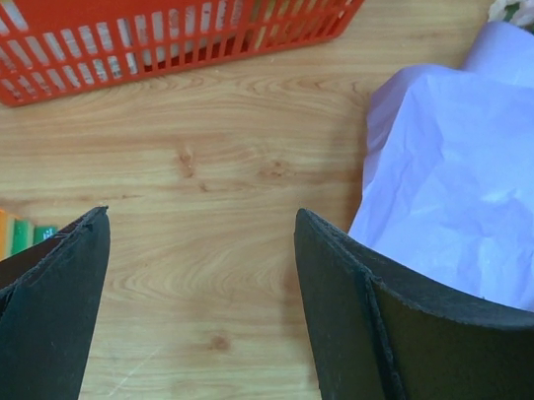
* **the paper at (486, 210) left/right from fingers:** right: 23.3 cm
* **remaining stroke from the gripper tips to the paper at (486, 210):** 11.2 cm
